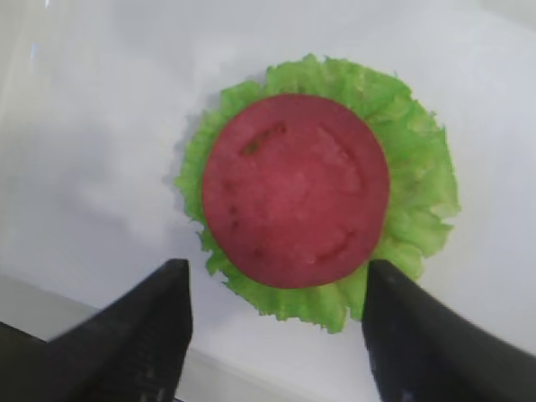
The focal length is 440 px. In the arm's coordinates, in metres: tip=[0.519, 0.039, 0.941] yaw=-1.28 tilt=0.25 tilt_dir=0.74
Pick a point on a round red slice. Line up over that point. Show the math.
Round red slice: at (296, 177)
Going straight down, the gripper lands at: (293, 240)
Offset right in the image ≈ 0.001 m
Offset up in the image ≈ 0.027 m
Image right, in the arm's axes = (cos(yaw), sin(yaw)) = (cos(-1.28), sin(-1.28)) = (0.287, -0.958)
Image up, in the arm's axes = (-sin(yaw), cos(yaw)) = (0.958, 0.287)
Move = offset right × image right + offset up × image up = 0.001 × (0.287, -0.958) + 0.027 × (0.958, 0.287) = (0.026, 0.007) m
New position = tip + move = (0.519, 0.039) + (0.026, 0.007) = (0.545, 0.046) m
Length of the move = √(0.026² + 0.007²) = 0.027 m
Lined up before moving (within 0.02 m)? 0.027 ≥ 0.02, so no
